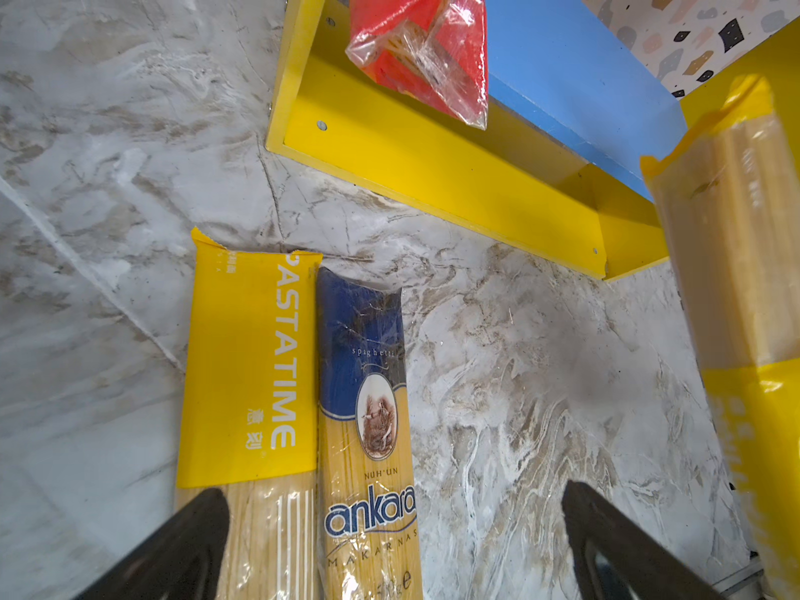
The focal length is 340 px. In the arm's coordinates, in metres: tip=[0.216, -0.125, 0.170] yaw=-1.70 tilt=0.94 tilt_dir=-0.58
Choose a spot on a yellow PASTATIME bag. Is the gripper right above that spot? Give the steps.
Yellow PASTATIME bag: at (249, 413)
Going straight down, the gripper lands at: (279, 478)
Gap right in the picture ≈ -0.022 m
Gap up in the picture ≈ 0.035 m
Picture right, in the arm's axes = (cos(yaw), sin(yaw)) = (cos(-1.70), sin(-1.70)) = (-0.129, -0.992)
Picture up, in the arm's axes = (-sin(yaw), cos(yaw)) = (0.992, -0.129)
Move = gap right · picture right + gap up · picture up = -0.022 · (-0.129, -0.992) + 0.035 · (0.992, -0.129) = (0.038, 0.017) m
Target = tip + move = (0.216, -0.125) + (0.038, 0.017) = (0.254, -0.108) m
Length of the move = √(0.038² + 0.017²) = 0.042 m
Lined up (within 0.02 m)? 0.042 ≥ 0.02, so no
